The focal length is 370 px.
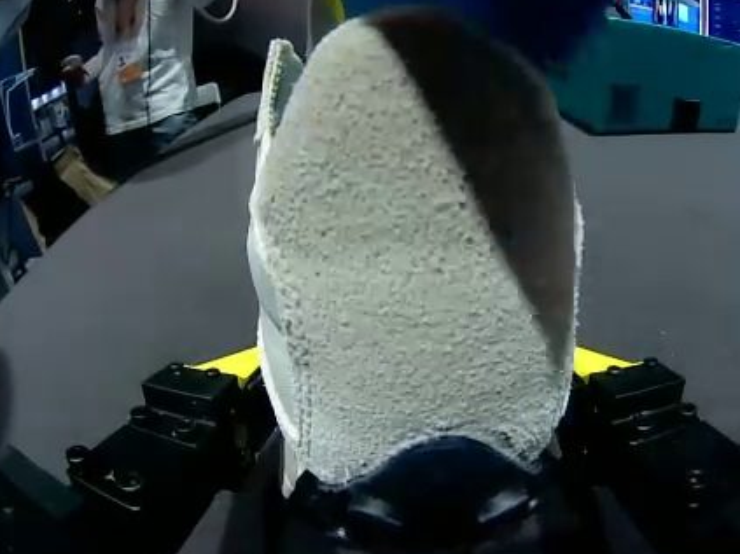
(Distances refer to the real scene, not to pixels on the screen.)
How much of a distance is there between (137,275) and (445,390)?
0.255m

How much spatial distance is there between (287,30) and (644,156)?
2.498 m

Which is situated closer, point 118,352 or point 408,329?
point 408,329

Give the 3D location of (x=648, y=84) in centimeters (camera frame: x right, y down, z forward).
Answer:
(32.1, -21.1, 29.6)

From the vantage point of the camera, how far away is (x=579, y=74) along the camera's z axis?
0.342 m

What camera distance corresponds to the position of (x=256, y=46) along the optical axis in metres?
2.112

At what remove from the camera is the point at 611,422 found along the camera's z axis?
6.3 cm

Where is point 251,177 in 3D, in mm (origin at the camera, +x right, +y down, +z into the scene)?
(-123, -97, 354)

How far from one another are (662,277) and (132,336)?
0.304 m

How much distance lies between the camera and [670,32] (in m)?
0.249

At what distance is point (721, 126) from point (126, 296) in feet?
2.332

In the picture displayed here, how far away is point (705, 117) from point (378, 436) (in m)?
0.566

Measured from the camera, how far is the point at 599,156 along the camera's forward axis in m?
0.298

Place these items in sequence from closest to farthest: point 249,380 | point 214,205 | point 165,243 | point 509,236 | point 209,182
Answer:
1. point 509,236
2. point 249,380
3. point 165,243
4. point 214,205
5. point 209,182

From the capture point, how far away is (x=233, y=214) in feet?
0.953

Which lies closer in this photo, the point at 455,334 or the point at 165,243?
the point at 455,334

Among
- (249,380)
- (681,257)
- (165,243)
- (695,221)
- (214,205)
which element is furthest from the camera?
(214,205)

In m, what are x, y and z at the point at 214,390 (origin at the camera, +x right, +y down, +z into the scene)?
(-0.037, 0.028, 0.079)

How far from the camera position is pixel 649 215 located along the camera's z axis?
207mm

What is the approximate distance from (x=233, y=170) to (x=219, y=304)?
0.230 meters

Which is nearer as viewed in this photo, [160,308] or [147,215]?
[160,308]

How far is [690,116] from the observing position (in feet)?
1.027

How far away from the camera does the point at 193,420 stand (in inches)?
2.87
